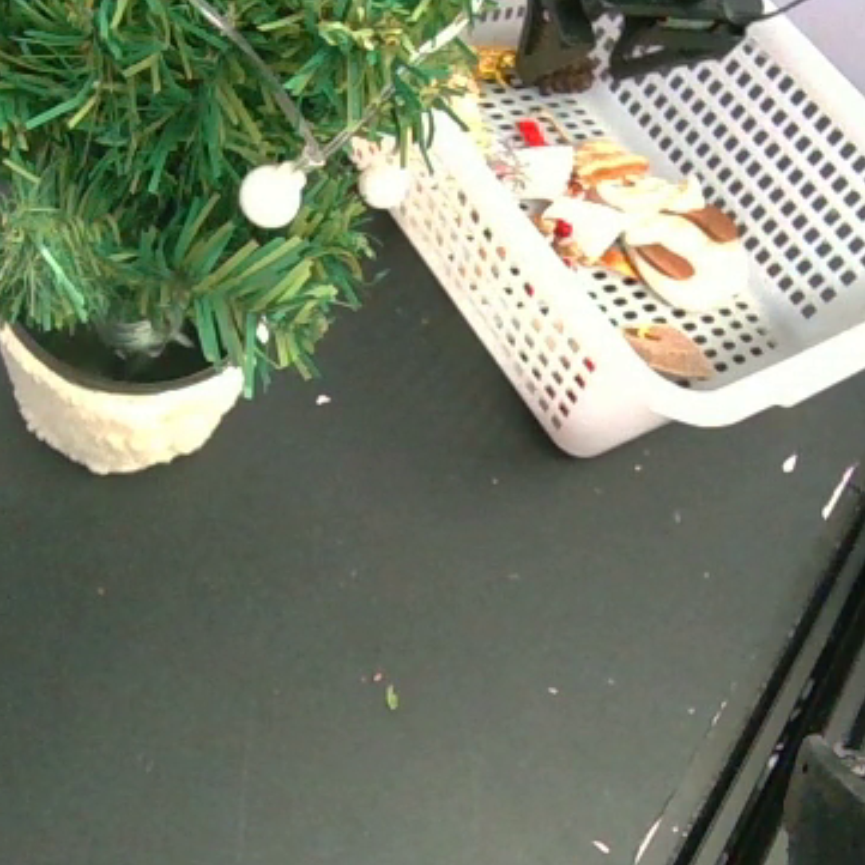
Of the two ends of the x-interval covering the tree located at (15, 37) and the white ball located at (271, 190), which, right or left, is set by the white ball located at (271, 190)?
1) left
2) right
2
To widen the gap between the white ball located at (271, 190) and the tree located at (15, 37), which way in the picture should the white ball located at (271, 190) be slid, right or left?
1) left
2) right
2
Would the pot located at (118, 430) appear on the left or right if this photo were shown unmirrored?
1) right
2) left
2
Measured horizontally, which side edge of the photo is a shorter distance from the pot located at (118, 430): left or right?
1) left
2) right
1
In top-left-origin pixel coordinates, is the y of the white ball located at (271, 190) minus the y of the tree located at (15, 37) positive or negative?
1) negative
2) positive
2
